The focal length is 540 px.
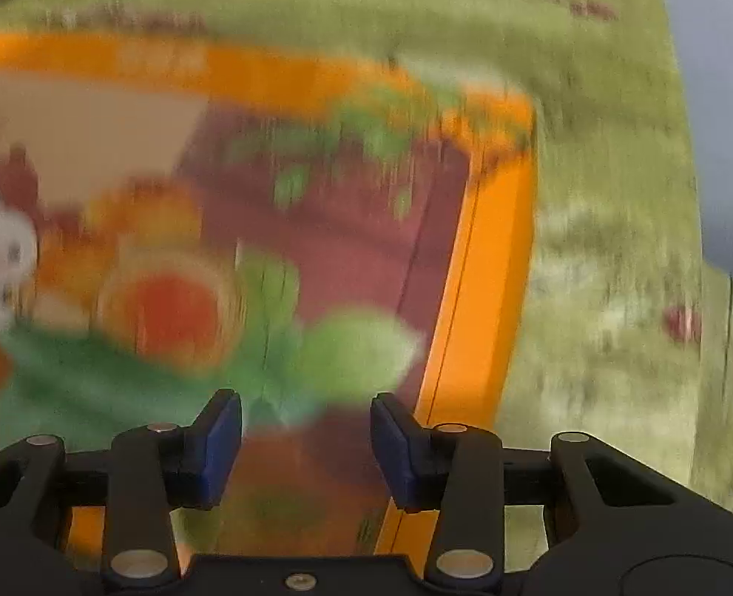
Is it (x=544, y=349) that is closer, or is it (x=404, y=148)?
(x=404, y=148)

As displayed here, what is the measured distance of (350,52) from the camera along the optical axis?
347 mm

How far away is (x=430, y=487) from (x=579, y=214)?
240 mm

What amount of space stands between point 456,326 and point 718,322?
0.582 meters

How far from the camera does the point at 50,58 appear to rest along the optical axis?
0.880 ft

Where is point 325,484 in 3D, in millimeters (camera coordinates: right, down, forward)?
(-12, 62, 177)

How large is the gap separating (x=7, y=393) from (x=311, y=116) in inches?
7.25

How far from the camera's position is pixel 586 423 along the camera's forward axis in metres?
0.246

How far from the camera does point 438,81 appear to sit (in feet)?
1.104

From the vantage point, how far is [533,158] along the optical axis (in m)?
0.246

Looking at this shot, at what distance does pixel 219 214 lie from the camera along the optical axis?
0.745 feet

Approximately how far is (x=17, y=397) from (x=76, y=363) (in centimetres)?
3.1

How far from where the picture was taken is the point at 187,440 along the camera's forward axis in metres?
0.096

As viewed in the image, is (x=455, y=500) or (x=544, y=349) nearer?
(x=455, y=500)

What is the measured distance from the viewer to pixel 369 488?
0.576ft

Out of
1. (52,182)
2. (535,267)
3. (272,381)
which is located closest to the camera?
(272,381)

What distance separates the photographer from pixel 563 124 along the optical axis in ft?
1.059

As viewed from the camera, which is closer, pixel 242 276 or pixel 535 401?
pixel 242 276

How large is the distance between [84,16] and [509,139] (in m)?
0.367

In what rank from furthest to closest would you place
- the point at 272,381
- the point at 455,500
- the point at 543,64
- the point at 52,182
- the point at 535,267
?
1. the point at 543,64
2. the point at 535,267
3. the point at 52,182
4. the point at 272,381
5. the point at 455,500

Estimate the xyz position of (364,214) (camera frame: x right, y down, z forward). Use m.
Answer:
(-0.001, -0.034, 0.225)

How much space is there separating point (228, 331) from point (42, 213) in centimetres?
11.5

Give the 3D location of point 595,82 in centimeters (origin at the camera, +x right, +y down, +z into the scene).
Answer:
(16.3, -14.5, 34.1)
